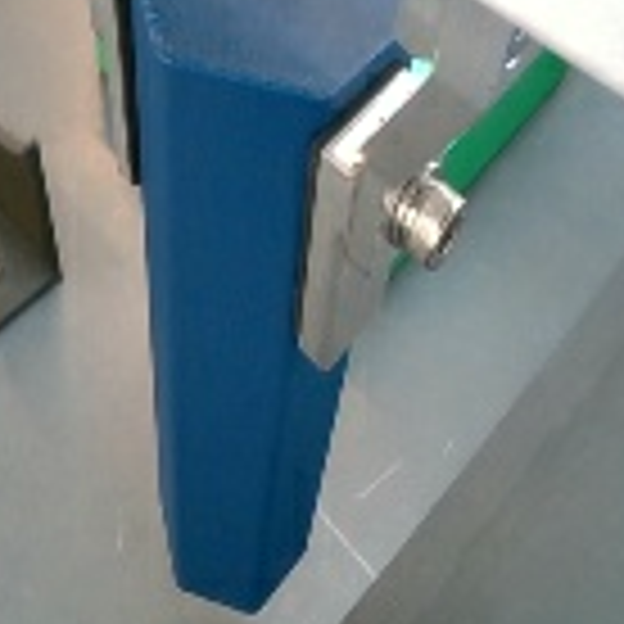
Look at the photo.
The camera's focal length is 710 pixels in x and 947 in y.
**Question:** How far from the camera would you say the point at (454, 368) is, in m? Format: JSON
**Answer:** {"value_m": 0.381}

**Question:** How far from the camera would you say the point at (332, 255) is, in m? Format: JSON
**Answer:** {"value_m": 0.116}

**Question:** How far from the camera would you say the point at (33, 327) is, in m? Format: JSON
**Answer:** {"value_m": 0.362}

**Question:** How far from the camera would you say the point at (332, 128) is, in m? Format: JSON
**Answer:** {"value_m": 0.112}

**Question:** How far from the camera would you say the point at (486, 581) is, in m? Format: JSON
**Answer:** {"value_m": 0.271}

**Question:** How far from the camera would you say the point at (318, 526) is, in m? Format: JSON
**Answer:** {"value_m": 0.327}

